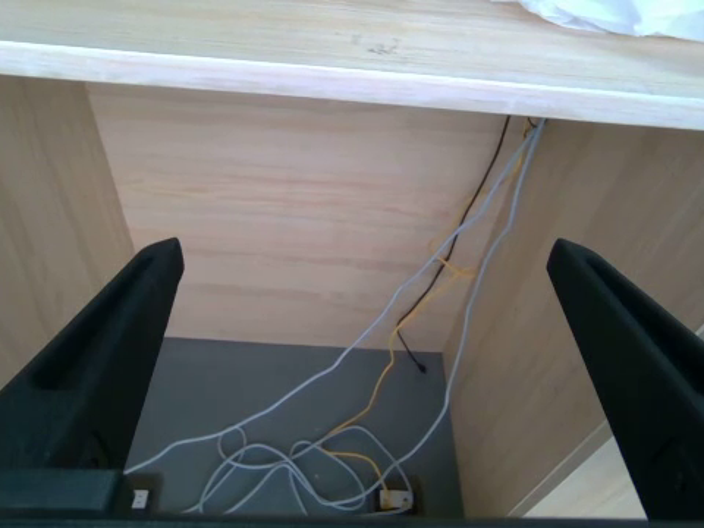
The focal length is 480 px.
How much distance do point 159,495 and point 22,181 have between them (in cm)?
67.4

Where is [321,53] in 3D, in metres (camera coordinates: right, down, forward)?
(-0.019, -0.126, 0.297)

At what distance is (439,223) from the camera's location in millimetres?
948

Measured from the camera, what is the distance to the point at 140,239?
38.66 inches

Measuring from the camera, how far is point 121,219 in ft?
2.990

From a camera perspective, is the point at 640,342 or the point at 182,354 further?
the point at 182,354

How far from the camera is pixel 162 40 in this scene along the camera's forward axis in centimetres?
29.5

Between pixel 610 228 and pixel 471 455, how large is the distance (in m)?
0.592

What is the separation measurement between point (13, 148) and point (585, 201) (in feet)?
2.384

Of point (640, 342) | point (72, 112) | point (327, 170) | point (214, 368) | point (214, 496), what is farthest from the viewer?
point (214, 368)

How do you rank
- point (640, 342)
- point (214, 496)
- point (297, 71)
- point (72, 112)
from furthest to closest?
point (214, 496)
point (72, 112)
point (297, 71)
point (640, 342)

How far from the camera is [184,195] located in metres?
0.899

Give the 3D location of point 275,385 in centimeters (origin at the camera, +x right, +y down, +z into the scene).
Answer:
(-18.3, 28.5, 113.4)

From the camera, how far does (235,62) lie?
0.287 m

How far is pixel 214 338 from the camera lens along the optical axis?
47.62 inches

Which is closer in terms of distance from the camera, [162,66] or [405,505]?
[162,66]

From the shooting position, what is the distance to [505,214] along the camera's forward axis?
888 mm

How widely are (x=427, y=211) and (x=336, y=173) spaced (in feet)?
0.621

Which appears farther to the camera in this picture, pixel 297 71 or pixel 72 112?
pixel 72 112

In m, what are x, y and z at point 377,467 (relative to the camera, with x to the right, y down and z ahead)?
(0.052, 0.437, 1.046)

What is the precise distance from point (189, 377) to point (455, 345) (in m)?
0.618

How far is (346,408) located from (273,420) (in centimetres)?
16.7

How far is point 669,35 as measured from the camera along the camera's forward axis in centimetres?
34.7
